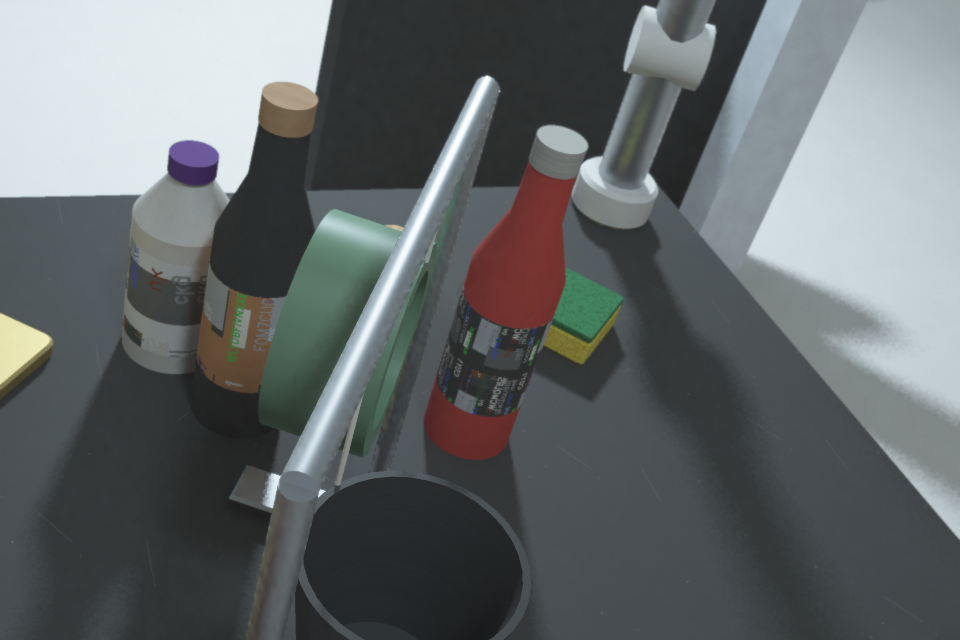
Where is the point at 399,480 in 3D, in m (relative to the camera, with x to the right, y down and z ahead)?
(-0.030, 0.061, 0.449)

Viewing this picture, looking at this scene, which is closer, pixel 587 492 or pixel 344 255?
pixel 344 255

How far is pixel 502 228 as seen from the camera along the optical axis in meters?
0.705

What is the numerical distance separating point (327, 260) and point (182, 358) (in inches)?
12.39

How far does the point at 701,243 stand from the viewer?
1082mm

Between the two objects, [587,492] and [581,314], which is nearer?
[587,492]

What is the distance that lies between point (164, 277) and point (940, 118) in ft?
9.248

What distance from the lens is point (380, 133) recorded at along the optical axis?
1.881 m

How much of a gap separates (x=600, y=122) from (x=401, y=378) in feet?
4.873

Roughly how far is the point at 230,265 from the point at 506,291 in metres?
0.161

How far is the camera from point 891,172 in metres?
2.790

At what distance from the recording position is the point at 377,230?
0.518 meters

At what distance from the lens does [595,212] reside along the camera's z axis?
3.462ft

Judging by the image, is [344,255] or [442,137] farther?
[442,137]

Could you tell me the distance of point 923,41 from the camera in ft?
11.685

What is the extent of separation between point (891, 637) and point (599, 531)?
19.8 centimetres

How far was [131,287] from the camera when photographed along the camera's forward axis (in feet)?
2.476

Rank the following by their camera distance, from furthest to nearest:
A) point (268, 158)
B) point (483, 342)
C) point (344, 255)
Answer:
point (483, 342) > point (268, 158) > point (344, 255)

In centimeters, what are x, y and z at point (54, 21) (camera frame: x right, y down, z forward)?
(-84.8, -59.5, 236.6)

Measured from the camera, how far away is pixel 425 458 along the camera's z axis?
780mm

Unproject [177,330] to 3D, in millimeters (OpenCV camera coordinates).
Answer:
(-194, 7, 760)

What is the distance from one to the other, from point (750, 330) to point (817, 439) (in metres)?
0.127

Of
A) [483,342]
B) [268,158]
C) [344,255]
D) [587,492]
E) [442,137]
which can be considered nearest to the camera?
[344,255]
